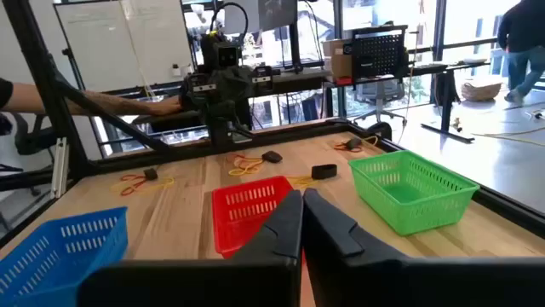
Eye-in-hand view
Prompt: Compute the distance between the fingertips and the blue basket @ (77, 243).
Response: 42 centimeters

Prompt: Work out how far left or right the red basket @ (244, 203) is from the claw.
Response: left: 6 centimeters

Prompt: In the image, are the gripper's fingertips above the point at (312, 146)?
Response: no

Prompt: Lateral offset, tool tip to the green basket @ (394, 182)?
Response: right: 19 centimeters

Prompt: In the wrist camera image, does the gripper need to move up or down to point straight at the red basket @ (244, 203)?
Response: down

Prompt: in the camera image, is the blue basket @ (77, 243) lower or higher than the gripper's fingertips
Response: lower

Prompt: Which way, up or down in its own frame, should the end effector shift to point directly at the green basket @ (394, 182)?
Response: down

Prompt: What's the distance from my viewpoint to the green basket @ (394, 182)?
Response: 48 centimeters

